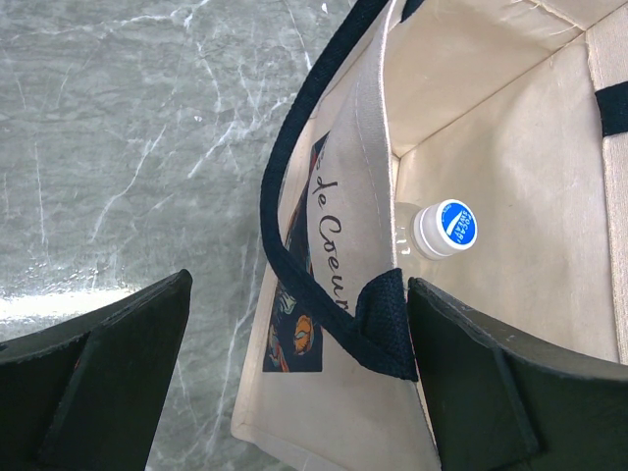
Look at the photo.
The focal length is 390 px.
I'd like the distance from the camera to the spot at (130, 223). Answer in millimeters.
339 mm
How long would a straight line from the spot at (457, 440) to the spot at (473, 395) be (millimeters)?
18 mm
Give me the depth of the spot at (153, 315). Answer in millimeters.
116 mm
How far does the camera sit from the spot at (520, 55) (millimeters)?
306 mm
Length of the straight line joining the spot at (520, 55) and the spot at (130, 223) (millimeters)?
357 mm
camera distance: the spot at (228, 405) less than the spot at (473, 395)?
no
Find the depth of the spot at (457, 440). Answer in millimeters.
96 mm
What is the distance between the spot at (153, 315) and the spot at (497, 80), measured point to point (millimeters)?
345 mm
